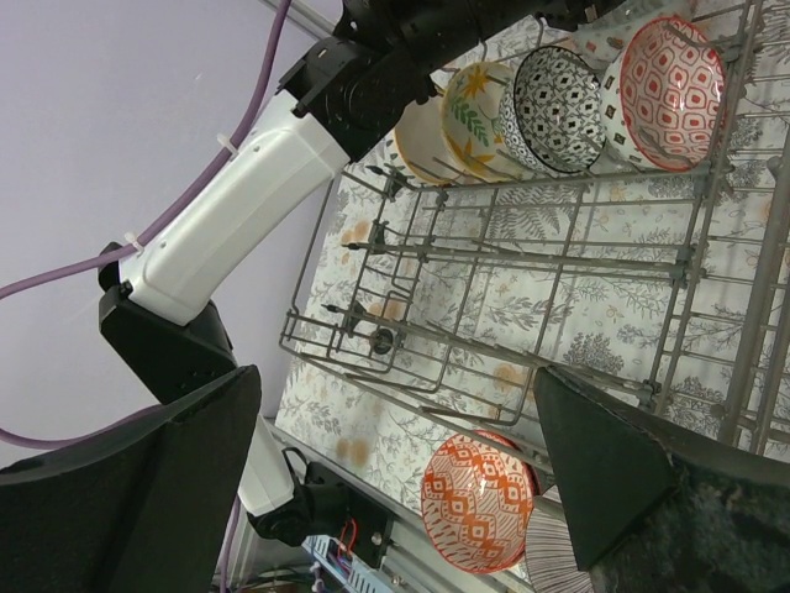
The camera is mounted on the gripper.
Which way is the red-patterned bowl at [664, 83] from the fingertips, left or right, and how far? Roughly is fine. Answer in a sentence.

It comes to 22 centimetres to the right.

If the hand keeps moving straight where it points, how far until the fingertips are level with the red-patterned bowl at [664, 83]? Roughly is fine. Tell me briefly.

31 centimetres more.

